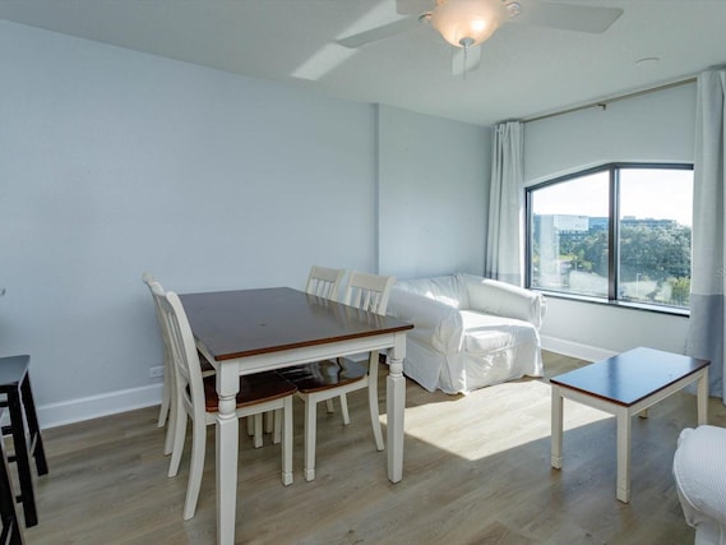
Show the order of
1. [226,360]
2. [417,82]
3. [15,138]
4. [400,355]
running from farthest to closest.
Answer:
[417,82]
[15,138]
[400,355]
[226,360]

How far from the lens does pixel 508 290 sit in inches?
151

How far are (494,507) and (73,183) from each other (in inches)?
117

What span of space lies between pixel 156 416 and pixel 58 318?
871 mm

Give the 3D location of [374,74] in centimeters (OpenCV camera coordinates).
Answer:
(9, -147, 308)

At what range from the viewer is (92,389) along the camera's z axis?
106 inches

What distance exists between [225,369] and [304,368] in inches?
34.1

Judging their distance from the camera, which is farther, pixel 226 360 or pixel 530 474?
pixel 530 474

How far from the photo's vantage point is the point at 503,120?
442 centimetres

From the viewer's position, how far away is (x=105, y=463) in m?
2.14

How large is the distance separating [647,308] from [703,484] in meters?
3.17

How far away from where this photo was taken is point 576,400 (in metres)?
2.07

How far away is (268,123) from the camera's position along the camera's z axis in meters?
3.23

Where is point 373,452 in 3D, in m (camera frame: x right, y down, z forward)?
(0.06, 0.99, 2.28)

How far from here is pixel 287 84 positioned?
3281mm

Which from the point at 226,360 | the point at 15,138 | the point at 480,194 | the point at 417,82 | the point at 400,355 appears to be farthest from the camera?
the point at 480,194

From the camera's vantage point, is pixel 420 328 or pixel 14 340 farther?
pixel 420 328

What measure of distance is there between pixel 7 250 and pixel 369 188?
266 centimetres

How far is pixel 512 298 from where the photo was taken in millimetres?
3781

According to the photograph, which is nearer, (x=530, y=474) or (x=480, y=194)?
(x=530, y=474)

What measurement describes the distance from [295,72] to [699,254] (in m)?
3.28

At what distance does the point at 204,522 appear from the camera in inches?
67.2

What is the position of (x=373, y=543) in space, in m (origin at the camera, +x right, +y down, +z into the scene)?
(0.04, 1.06, 1.61)
